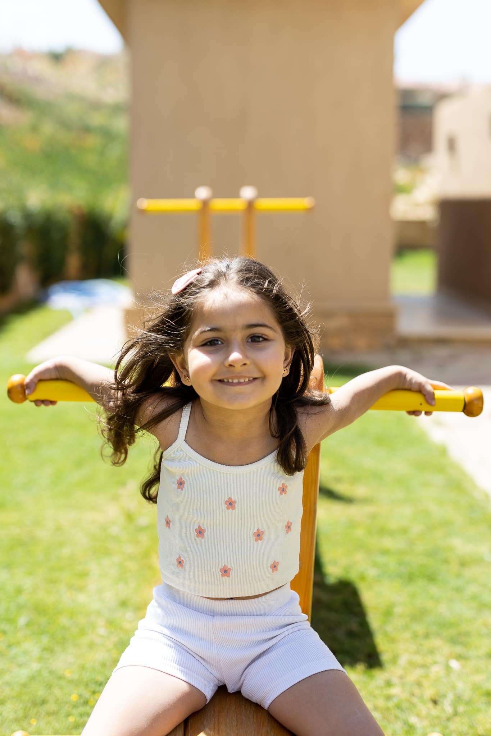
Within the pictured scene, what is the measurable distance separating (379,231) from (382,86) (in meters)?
1.33

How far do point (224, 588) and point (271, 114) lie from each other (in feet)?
20.3

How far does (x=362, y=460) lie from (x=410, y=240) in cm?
1710

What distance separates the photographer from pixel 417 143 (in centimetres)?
3078

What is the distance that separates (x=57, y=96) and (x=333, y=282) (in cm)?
3286

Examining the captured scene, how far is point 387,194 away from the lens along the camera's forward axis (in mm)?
7207

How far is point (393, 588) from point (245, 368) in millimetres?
1824

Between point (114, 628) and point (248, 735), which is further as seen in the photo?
point (114, 628)

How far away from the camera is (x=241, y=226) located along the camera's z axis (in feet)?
23.6

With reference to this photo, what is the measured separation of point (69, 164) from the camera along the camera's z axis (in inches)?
920

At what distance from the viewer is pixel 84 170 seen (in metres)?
23.0

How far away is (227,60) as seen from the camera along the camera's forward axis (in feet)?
23.0

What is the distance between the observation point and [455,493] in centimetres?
397

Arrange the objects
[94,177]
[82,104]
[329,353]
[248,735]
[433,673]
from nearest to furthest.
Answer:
1. [248,735]
2. [433,673]
3. [329,353]
4. [94,177]
5. [82,104]

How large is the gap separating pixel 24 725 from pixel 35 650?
387 mm

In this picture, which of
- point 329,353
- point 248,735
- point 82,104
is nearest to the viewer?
point 248,735

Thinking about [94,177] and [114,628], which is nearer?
[114,628]

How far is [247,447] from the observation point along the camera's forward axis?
5.38 feet

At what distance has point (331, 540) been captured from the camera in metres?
3.37

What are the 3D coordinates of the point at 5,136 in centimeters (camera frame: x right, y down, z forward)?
(-777, -751, 2436)

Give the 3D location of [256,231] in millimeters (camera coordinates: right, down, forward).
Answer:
(104, -1311, 7234)

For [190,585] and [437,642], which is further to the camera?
[437,642]

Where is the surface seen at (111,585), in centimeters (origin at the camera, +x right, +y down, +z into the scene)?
(-54, 87, 300)
